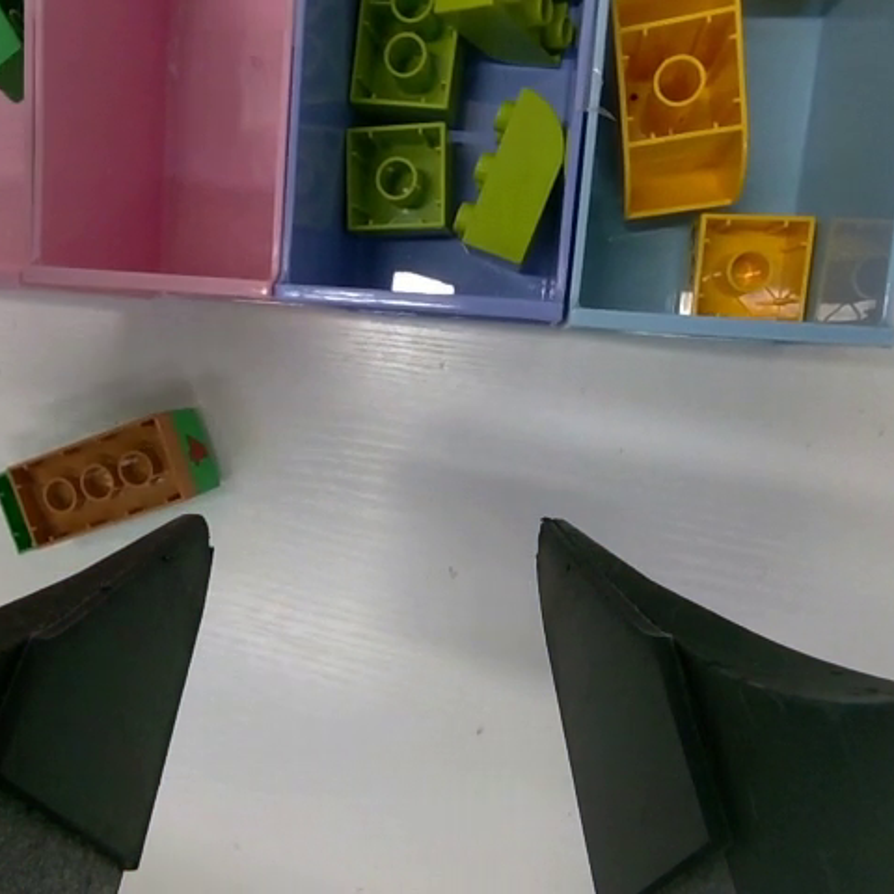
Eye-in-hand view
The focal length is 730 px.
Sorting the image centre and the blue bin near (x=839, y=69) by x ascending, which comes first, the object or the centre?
the centre
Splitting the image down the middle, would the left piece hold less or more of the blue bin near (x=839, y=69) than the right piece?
less
